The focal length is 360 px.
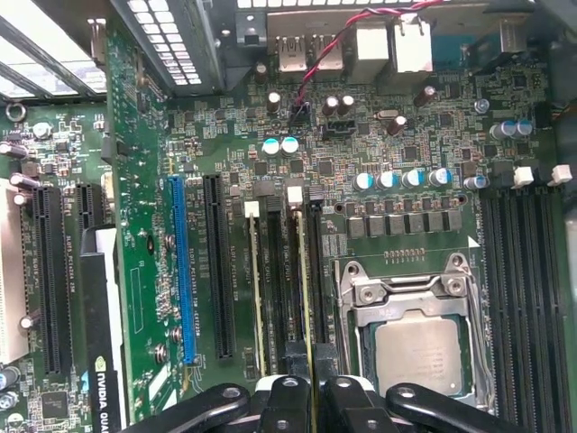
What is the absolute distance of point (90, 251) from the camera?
0.370ft

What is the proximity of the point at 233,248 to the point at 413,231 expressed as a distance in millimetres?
92

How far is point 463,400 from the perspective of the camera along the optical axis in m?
0.18

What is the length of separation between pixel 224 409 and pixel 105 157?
85 mm

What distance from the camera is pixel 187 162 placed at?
18.2 cm

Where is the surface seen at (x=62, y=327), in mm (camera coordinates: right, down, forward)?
(-110, 52, 173)

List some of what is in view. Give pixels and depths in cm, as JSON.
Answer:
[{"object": "CPU socket", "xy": [416, 348], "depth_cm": 18.0}]

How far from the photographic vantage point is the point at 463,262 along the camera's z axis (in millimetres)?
188

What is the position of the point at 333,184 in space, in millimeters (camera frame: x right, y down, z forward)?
(24, -19, 186)

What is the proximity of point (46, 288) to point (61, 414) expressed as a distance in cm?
6.4

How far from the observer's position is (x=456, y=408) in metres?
0.09

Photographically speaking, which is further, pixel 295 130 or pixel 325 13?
pixel 295 130

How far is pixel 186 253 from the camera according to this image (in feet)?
0.58

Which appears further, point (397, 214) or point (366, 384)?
point (397, 214)

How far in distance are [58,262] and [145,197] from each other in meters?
0.08

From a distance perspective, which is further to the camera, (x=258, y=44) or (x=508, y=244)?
(x=508, y=244)

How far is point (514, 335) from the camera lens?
0.19 metres

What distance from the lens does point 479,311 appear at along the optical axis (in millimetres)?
188
